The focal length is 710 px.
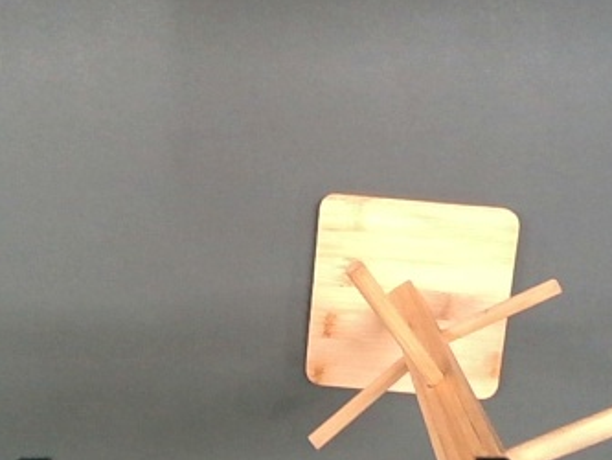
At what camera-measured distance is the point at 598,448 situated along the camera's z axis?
2.026 ft

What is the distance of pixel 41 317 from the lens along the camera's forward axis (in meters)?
0.606

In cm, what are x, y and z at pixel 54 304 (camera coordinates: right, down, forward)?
(-21.5, 6.4, 60.5)

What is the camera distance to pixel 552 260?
0.595 meters

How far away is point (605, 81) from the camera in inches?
22.65

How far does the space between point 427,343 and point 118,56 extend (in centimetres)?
34.2

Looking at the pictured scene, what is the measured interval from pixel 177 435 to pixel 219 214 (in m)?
0.198

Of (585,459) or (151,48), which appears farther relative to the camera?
(585,459)

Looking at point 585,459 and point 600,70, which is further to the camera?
point 585,459

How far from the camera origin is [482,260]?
588 millimetres

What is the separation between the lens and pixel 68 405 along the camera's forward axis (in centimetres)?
61.6

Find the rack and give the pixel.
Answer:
(419,321)

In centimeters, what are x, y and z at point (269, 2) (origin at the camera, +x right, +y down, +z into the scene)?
(-3.0, -18.2, 57.0)

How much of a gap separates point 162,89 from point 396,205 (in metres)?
0.213

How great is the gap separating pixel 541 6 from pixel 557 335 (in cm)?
27.2

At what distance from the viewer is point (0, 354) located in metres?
0.611

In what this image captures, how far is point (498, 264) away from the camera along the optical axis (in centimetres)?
58.8
